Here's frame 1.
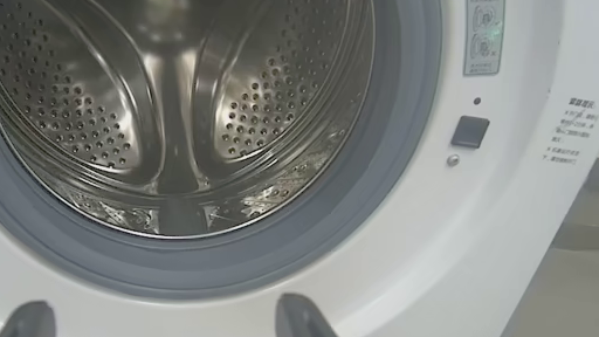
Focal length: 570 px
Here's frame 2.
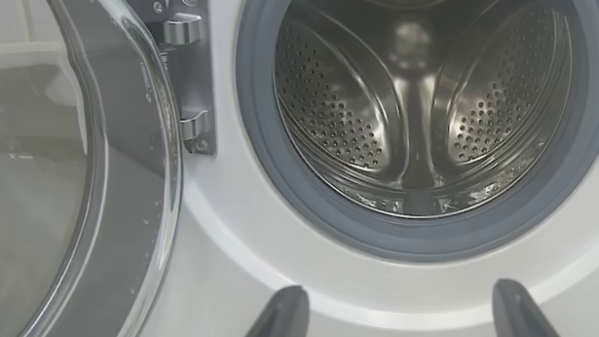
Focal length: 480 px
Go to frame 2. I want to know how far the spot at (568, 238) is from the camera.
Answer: roughly 17.7 in
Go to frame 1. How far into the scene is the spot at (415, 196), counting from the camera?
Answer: roughly 18.3 in
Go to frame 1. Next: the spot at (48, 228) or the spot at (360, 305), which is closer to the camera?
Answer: the spot at (48, 228)
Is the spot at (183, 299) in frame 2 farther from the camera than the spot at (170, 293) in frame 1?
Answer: yes
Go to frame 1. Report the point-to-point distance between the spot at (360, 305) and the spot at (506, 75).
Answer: roughly 8.0 in
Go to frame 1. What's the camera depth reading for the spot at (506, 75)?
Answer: roughly 17.3 in
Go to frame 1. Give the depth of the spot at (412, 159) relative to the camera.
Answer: roughly 17.9 in
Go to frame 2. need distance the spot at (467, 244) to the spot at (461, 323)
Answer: roughly 3.7 in
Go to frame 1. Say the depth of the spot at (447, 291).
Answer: roughly 19.1 in
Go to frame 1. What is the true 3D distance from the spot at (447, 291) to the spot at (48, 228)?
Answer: roughly 12.5 in
